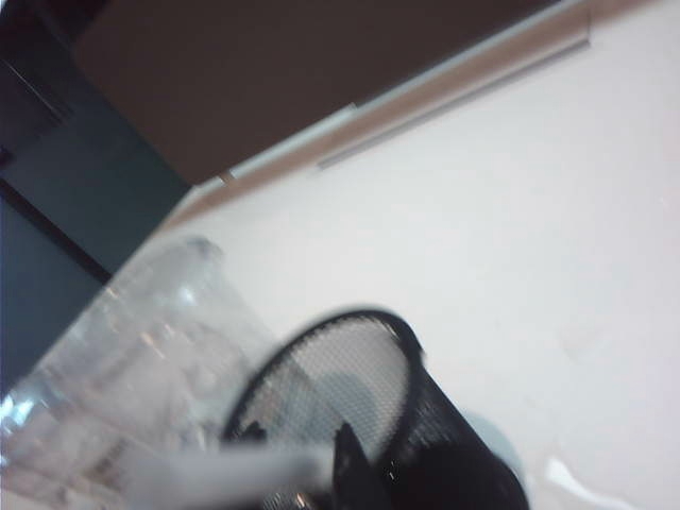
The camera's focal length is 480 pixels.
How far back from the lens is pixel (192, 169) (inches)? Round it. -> 39
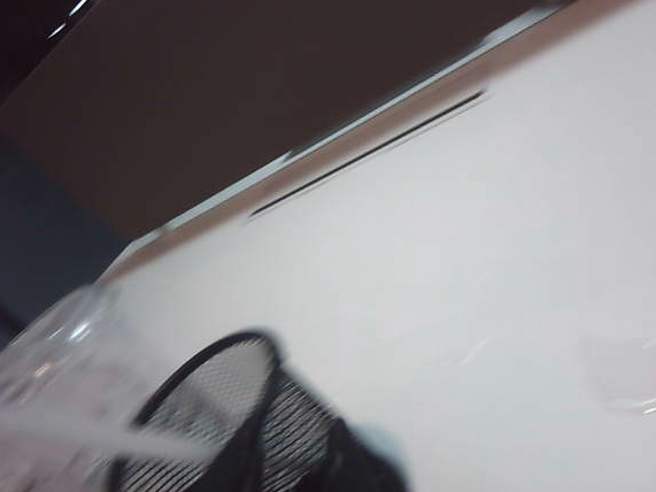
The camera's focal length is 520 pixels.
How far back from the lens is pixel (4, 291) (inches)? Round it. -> 114
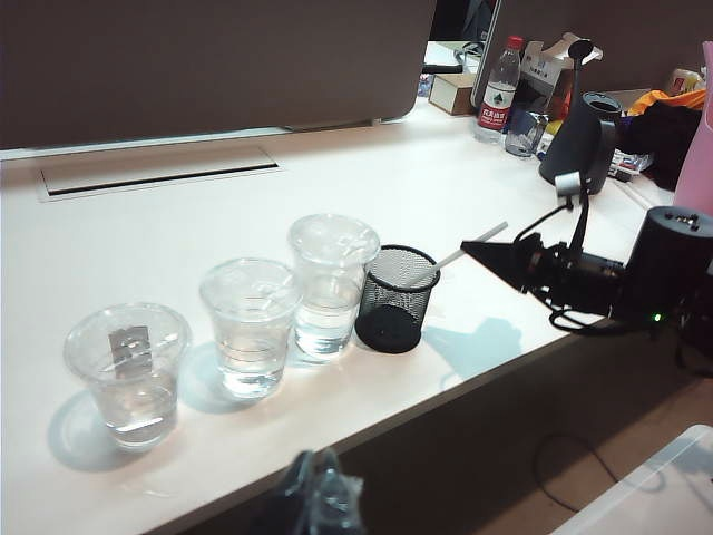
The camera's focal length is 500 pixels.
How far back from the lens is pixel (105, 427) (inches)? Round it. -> 19
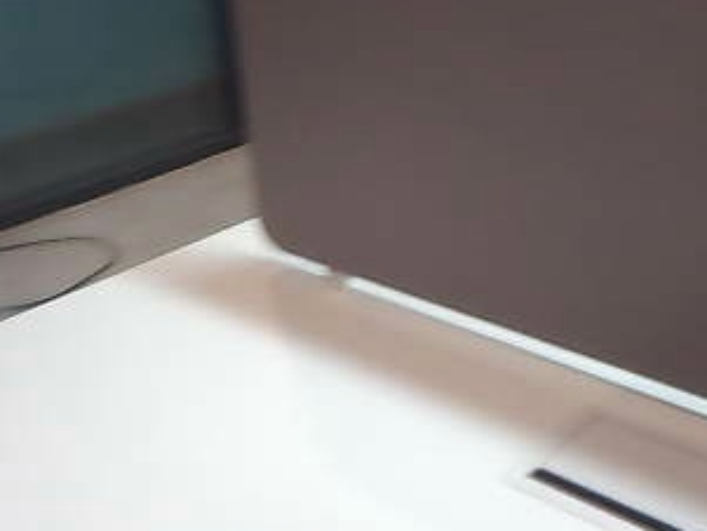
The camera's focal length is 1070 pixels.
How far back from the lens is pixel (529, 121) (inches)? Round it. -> 31
